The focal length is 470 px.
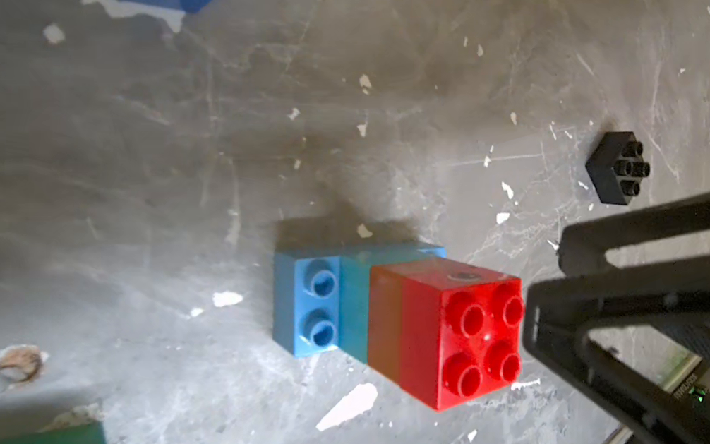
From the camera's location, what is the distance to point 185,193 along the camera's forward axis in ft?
0.549

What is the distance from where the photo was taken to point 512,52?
0.229 meters

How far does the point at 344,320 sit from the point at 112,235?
2.78 inches

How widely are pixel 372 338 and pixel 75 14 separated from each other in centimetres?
11.7

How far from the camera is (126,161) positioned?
0.525 ft

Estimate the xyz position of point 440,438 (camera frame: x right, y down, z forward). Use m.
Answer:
(0.042, 0.100, 0.229)

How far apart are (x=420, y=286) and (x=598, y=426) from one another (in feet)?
0.832

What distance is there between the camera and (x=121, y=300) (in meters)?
0.163

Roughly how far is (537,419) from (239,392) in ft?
0.583

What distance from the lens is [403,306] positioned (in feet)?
0.468

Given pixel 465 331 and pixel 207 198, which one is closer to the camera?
pixel 465 331

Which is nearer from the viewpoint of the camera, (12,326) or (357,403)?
(12,326)

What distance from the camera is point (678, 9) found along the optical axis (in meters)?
0.307

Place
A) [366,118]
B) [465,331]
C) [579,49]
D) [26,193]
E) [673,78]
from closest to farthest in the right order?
[465,331]
[26,193]
[366,118]
[579,49]
[673,78]

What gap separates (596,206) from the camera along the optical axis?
0.907ft

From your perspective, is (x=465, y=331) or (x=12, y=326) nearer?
(x=465, y=331)

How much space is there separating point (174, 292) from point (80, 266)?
0.024 meters

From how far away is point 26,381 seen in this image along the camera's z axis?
15.5 centimetres

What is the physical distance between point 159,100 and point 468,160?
0.409 ft

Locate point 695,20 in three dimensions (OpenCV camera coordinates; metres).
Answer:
(0.269, -0.153, 0.323)

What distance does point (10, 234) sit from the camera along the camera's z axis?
0.150m

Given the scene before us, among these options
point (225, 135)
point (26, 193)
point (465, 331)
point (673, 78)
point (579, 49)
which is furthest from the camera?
point (673, 78)

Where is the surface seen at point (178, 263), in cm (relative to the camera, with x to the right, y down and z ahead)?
(-5.2, 1.2, 16.9)
